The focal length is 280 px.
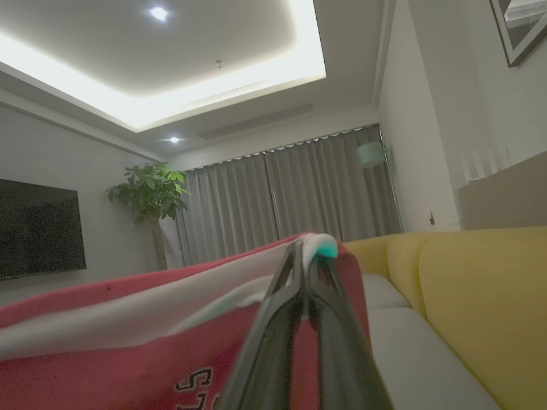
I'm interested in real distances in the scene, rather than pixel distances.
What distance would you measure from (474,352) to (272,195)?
3.23 metres

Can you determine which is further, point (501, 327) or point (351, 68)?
point (351, 68)

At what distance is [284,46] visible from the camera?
258.3cm

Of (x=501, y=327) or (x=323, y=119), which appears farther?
(x=323, y=119)

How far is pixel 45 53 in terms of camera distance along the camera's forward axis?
237.7 centimetres

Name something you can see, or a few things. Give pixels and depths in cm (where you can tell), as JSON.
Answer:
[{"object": "garment", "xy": [110, 353]}, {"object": "plant", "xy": [149, 194], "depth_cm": 321.7}, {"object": "television", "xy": [7, 228], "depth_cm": 209.8}]

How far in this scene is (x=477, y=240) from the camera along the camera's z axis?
73.3 cm

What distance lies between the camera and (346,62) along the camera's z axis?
2.75 m

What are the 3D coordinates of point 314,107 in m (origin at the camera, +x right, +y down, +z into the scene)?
(0.518, -1.202, 3.556)

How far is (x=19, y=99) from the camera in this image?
2.48m

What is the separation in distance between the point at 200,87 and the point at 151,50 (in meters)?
0.62

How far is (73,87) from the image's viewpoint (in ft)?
8.98

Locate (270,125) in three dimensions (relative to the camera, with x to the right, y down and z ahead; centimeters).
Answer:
(-2.5, -105.8, 388.4)

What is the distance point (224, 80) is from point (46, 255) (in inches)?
86.38

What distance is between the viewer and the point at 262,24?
2328mm

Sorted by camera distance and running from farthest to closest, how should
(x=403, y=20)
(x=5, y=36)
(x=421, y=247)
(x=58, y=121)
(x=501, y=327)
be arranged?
(x=58, y=121) → (x=5, y=36) → (x=403, y=20) → (x=421, y=247) → (x=501, y=327)

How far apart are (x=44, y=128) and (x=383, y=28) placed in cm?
297.3

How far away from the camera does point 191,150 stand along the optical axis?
4.15m
